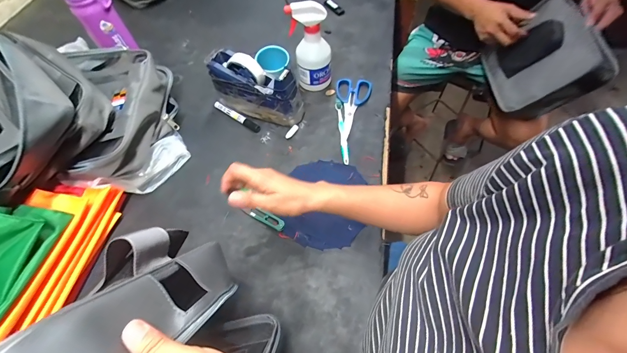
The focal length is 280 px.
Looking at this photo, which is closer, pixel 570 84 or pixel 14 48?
pixel 14 48

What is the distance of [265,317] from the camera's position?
411 mm

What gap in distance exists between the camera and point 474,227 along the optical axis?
0.238 m

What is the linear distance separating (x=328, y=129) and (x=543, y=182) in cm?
45.4

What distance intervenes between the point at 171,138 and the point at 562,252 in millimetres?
650

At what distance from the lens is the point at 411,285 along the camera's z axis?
0.268m

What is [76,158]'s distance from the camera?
49.6cm

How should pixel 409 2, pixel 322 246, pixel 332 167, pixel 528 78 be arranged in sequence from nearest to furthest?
1. pixel 322 246
2. pixel 332 167
3. pixel 528 78
4. pixel 409 2

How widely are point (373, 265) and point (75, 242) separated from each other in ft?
1.572

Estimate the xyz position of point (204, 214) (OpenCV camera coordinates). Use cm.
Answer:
(-20.5, 7.3, 53.6)

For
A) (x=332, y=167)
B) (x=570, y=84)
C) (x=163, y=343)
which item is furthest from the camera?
(x=570, y=84)

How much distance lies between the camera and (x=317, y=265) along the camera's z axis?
0.476 metres

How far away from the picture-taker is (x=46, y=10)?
0.925m

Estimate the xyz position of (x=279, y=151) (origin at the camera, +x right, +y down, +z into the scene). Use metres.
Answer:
(-0.073, -0.054, 0.605)

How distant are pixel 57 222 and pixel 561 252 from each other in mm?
601

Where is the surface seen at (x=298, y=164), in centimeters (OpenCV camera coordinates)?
(-3.0, -2.4, 58.0)

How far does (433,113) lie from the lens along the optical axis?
1.698 metres

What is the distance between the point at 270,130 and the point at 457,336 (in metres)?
0.515

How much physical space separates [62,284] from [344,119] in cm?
56.6

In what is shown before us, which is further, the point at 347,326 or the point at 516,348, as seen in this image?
the point at 347,326

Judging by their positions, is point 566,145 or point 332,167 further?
point 332,167

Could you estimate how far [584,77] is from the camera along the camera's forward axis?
650mm

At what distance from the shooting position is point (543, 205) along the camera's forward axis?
7.96 inches
